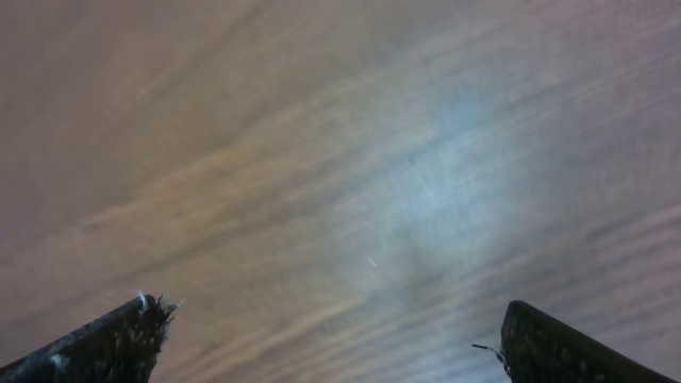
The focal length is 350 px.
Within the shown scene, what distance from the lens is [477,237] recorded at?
232 mm

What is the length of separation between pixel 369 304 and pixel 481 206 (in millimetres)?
106

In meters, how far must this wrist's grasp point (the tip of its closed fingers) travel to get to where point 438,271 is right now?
0.162

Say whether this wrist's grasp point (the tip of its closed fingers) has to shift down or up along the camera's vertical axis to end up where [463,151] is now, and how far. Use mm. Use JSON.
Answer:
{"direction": "up", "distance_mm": 62}

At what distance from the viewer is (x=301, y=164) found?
0.936ft

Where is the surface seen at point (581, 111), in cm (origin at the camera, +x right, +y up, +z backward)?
(15.4, 5.0, -21.6)

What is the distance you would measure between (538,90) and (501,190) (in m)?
0.070

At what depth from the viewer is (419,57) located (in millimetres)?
257

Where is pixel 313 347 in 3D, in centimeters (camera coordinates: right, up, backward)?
(-1.9, -12.3, -26.8)

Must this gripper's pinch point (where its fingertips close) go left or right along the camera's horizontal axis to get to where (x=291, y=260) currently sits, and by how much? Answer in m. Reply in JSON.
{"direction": "left", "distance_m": 0.038}

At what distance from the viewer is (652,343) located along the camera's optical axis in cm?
19.3

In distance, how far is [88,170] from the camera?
1.259 feet

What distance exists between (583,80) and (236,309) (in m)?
0.308

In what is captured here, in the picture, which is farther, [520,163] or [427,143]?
[427,143]

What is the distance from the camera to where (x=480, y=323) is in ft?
0.742

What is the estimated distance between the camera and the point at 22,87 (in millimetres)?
445

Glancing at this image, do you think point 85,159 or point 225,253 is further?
point 85,159

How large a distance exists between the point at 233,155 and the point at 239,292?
0.120m

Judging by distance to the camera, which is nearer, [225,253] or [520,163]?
[520,163]

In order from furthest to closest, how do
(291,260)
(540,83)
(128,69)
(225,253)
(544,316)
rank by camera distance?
(128,69), (225,253), (291,260), (540,83), (544,316)

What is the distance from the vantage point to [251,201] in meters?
0.300

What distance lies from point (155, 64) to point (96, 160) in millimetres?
127

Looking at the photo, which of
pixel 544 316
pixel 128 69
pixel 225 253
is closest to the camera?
pixel 544 316

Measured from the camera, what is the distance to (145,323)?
0.085m

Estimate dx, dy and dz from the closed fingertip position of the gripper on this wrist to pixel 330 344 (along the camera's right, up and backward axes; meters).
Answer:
(-0.005, -0.083, -0.168)

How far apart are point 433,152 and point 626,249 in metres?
0.127

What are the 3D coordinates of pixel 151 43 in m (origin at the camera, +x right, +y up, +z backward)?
(-0.198, 0.157, -0.364)
